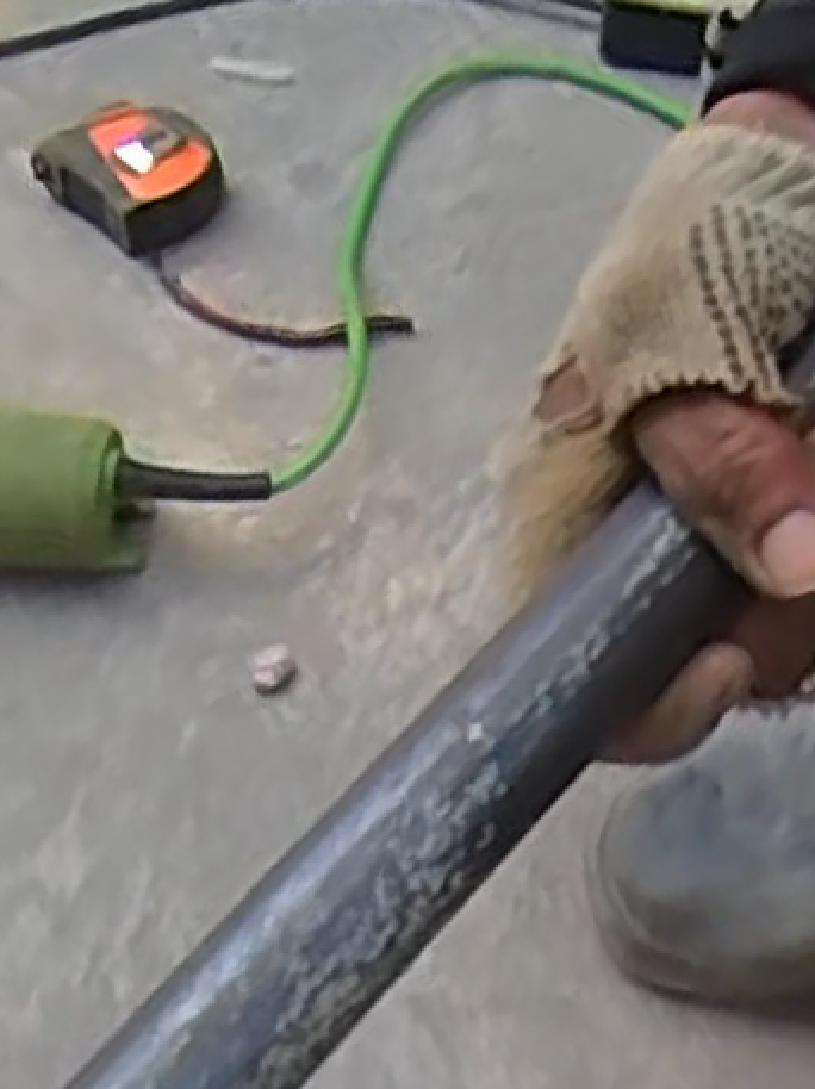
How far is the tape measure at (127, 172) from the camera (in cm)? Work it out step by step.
Edge pixels: (33, 174), (224, 174)
Actual span ≈ 8.5 cm
Span in pixels = 224 - 33 = 191 px
Focal length ≈ 1720 px
Distance = focal length * actual span / span in pixels = 1720 * 8.5 / 191 = 76.5 cm
